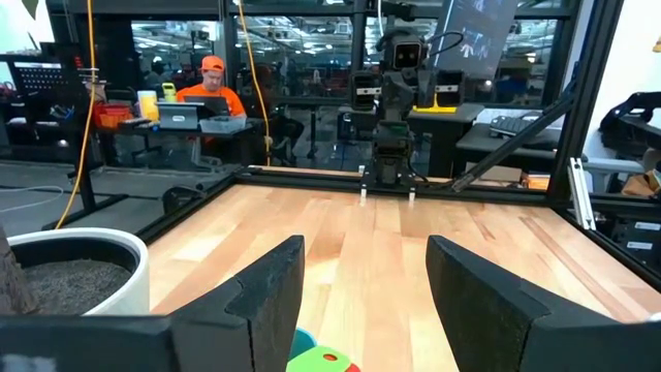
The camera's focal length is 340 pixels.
Input: how far away is the cups @ x=321, y=358 from the camera in this shot
I need it in mm. No need to be exact. Leave out the unit.
Output: 225
Input: Nearer to camera: point x=525, y=272, or point x=313, y=171?
Output: point x=525, y=272
Input: Find the depth of point x=450, y=207. I need it in mm. No need to be exact. Leave out the unit.
Output: 704
Input: Need depth of point x=113, y=74 from the camera. I need it in mm. No need to be exact. Leave out the unit.
Output: 3371
Input: which one closer to camera, point x=293, y=323 or point x=311, y=97?
Output: point x=293, y=323
Input: Quick sanity check: point x=560, y=22 more than 2000 millimetres out from the camera?
Output: yes
